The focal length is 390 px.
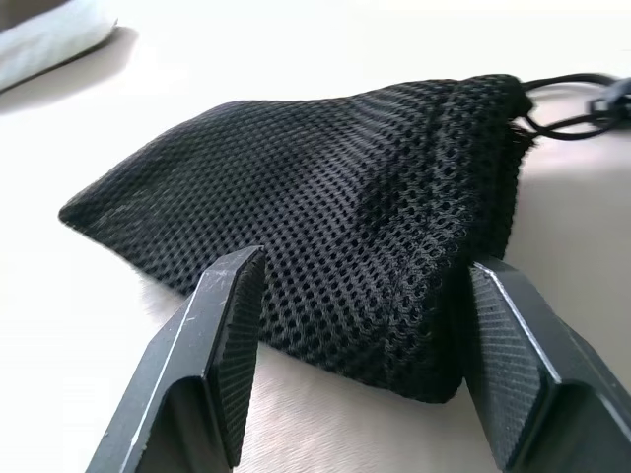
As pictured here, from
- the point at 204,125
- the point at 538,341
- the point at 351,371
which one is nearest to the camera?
the point at 538,341

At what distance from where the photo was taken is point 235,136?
0.165 metres

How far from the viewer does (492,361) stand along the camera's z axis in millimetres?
72

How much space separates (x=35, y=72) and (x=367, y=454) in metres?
0.450

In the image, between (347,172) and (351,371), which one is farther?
(347,172)

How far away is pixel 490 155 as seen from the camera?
0.103 metres

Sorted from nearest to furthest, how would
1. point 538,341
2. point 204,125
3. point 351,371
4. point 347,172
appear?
point 538,341 < point 351,371 < point 347,172 < point 204,125

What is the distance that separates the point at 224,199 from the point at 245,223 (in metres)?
0.017

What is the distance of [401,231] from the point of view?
0.102 meters

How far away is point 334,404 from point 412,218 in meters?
0.053

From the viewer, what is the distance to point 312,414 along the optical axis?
0.335 ft

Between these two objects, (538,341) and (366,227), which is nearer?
(538,341)

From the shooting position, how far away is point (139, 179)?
16.6 centimetres

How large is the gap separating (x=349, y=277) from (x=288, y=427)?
4.2 cm

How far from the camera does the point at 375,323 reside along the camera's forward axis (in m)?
0.083

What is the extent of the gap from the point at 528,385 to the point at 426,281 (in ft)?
0.095

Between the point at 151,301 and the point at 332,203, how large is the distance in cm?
7.4

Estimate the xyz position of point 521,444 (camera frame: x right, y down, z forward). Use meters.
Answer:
(0.033, 0.034, 0.063)

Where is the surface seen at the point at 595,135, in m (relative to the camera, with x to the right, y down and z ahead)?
(0.093, -0.034, 0.129)

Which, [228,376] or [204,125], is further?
[204,125]

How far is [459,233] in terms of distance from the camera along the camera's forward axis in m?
0.091

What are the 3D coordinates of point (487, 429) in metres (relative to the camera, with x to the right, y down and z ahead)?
(0.033, 0.037, 0.074)

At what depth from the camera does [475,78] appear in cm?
11.8
